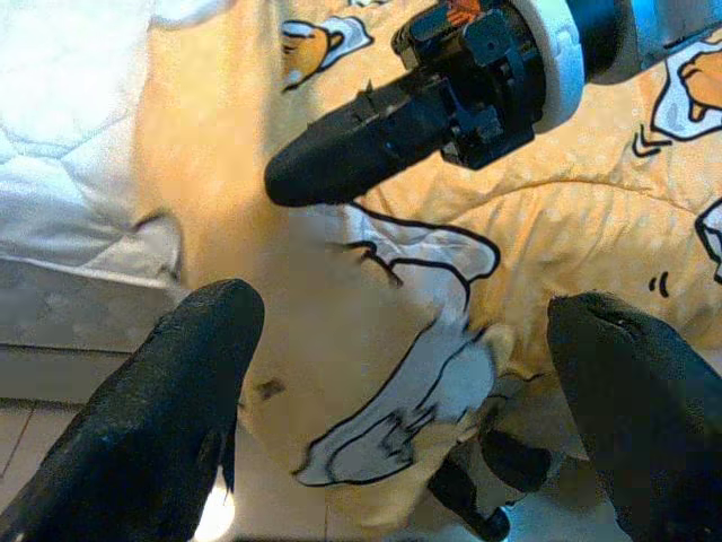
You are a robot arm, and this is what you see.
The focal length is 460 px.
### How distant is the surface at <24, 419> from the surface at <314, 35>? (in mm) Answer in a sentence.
The surface at <314, 35> and the surface at <24, 419> are 797 millimetres apart.

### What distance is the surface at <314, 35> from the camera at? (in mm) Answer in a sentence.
Along the camera's viewing axis, the surface at <314, 35> is 459 millimetres out.

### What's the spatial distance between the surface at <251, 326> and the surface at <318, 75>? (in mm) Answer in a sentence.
The estimated distance from the surface at <318, 75> to the surface at <251, 326> is 391 millimetres.

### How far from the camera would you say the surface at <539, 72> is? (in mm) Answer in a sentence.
From the look of it, the surface at <539, 72> is 154 millimetres from the camera.

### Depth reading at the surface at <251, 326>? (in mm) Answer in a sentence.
The distance between the camera and the surface at <251, 326> comes out to 98 millimetres.

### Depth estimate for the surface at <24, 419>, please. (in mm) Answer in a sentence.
The camera sees the surface at <24, 419> at a depth of 785 millimetres.

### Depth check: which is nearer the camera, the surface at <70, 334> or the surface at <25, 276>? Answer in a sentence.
Measured from the camera, the closer of the surface at <70, 334> and the surface at <25, 276> is the surface at <25, 276>.

